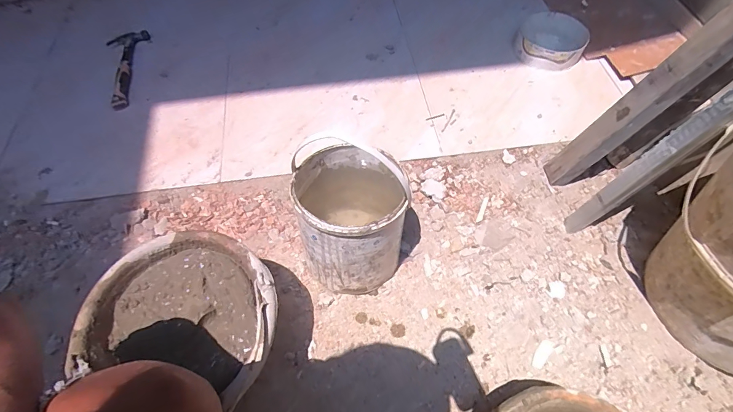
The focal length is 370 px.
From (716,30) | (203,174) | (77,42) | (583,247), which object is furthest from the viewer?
(77,42)

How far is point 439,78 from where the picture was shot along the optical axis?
957 millimetres

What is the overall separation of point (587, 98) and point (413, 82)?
1.377 ft

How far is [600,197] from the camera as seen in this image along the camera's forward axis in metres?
0.673

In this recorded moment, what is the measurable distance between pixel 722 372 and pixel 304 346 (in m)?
0.665

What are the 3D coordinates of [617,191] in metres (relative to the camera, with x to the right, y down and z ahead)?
(0.432, -0.025, 0.644)

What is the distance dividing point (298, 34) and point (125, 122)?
608 millimetres

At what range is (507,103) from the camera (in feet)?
2.965

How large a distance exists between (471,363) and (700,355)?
359mm

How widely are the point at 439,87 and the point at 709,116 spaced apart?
538 millimetres

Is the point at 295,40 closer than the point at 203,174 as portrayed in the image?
No

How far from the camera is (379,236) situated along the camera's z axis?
0.540 meters

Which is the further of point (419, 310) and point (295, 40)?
point (295, 40)

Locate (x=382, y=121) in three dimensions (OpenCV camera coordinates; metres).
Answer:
(0.038, -0.199, 0.880)

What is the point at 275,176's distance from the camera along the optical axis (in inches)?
32.02

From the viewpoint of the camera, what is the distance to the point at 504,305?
0.645m

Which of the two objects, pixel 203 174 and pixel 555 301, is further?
pixel 203 174

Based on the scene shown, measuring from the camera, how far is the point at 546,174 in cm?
80.0

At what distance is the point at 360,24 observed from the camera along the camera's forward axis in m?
1.186

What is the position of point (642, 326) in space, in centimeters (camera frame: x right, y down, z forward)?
(46.3, 20.3, 62.8)

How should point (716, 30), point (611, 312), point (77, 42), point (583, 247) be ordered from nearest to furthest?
point (716, 30) → point (611, 312) → point (583, 247) → point (77, 42)

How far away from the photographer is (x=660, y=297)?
0.621m

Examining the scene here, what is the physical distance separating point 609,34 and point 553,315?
0.838 m
